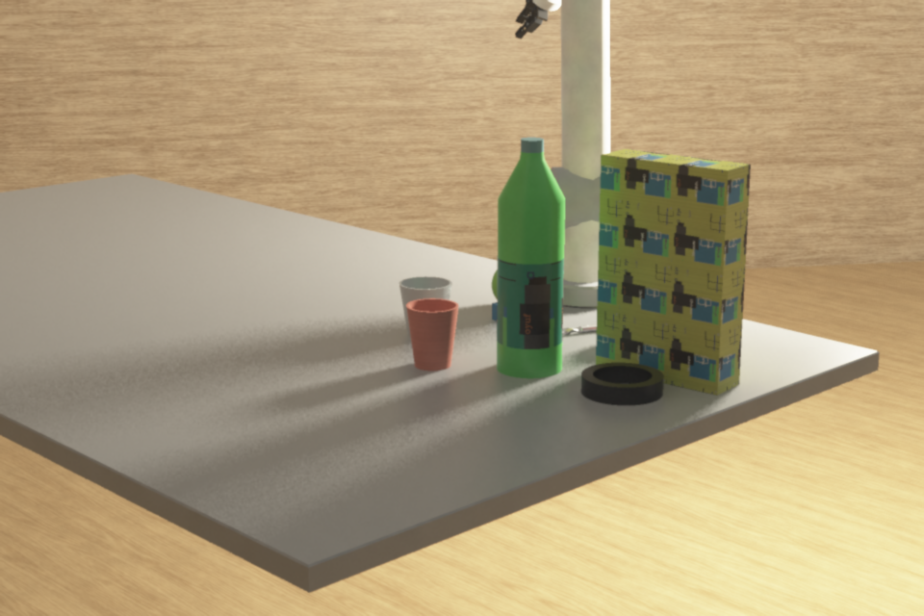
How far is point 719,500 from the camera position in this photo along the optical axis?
356.2 cm

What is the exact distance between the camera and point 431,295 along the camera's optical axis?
2169mm

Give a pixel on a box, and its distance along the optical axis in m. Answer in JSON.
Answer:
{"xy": [673, 266], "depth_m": 1.951}

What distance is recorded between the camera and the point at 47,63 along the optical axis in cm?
510.8

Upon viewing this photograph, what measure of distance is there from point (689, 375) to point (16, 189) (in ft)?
12.239

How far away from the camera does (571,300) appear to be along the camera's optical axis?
235.4cm

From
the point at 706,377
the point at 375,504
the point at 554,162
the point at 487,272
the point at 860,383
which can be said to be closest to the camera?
the point at 375,504

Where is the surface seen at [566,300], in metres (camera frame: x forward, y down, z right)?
(2.358, -0.011, 0.161)

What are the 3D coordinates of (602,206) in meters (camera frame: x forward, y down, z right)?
(2.001, -0.133, 0.183)

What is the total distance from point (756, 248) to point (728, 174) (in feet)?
12.908

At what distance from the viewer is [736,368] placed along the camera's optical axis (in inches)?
77.93

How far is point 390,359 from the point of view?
2100mm

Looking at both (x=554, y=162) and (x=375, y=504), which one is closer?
(x=375, y=504)

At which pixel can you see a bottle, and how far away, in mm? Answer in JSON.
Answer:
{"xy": [530, 269], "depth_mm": 1979}

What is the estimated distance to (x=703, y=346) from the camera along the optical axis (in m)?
1.948

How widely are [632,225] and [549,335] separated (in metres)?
0.181

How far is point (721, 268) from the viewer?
190.7 cm

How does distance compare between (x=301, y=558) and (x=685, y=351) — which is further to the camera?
(x=685, y=351)

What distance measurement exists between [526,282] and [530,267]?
0.022 meters
